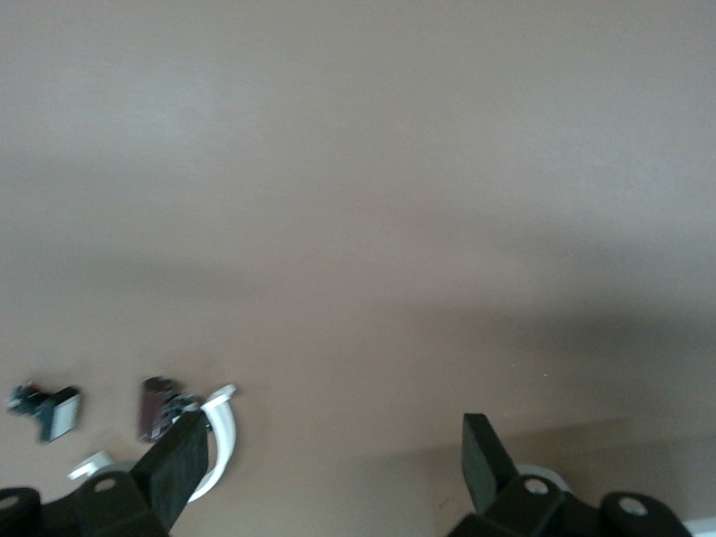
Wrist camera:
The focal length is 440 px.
(1) Can you estimate how far point 473,271 is from point 316,378?
1: 7.7 inches
2: 4.2 inches
3: 14.1 inches
4: 26.1 inches
Solution: 1
(2) the depth at point 422,370?
1: 17.7 inches
2: 67.7 inches
3: 34.6 inches
Solution: 1
(3) Farther one, point 631,483 or point 581,502?
1: point 631,483
2: point 581,502
Solution: 1
(4) Find the distance between point 335,303 and the camera.
1: 33.9 inches
2: 24.0 inches
3: 47.8 inches
4: 17.0 inches
Solution: 4
